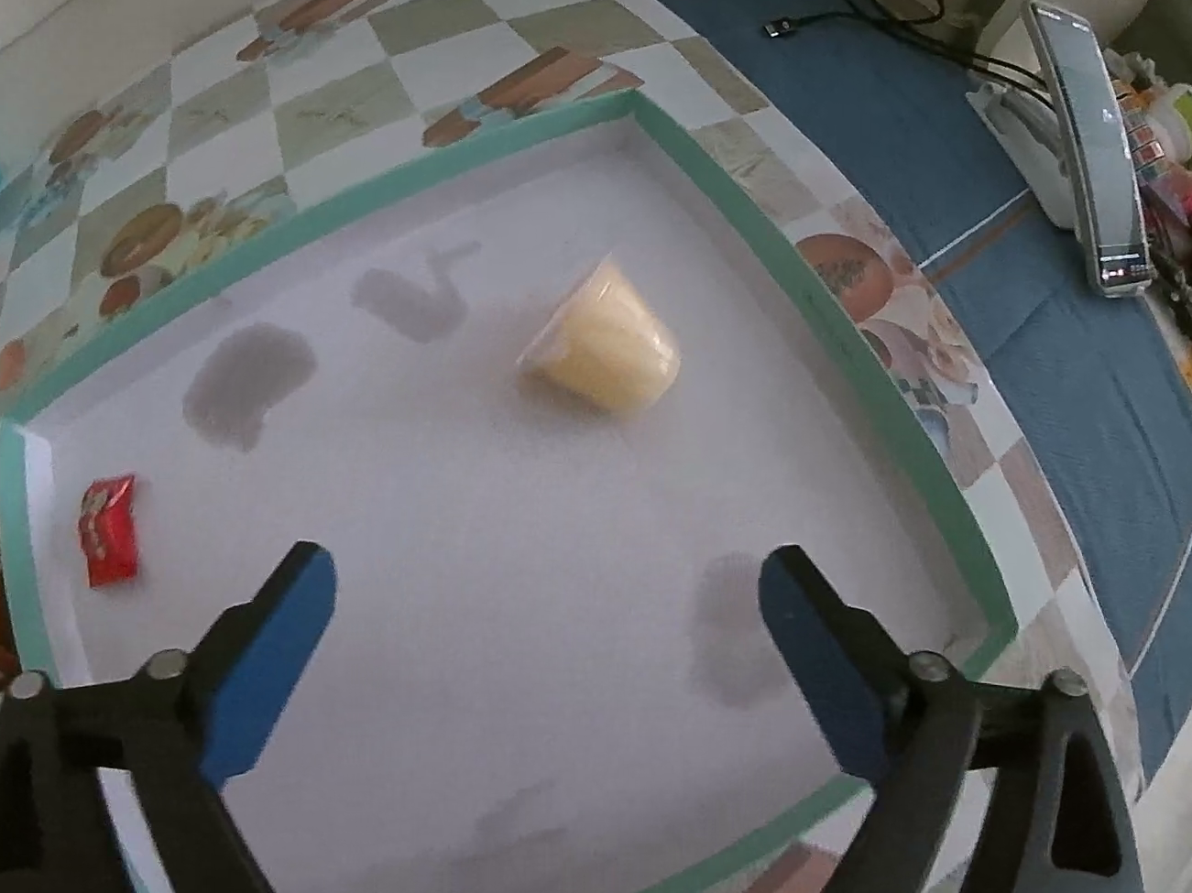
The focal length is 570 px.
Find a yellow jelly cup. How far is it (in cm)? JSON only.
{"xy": [606, 348], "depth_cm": 14.9}
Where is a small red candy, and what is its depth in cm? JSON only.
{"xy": [110, 532], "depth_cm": 14.4}
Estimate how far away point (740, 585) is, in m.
0.147
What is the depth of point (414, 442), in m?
0.168
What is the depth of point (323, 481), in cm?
16.4
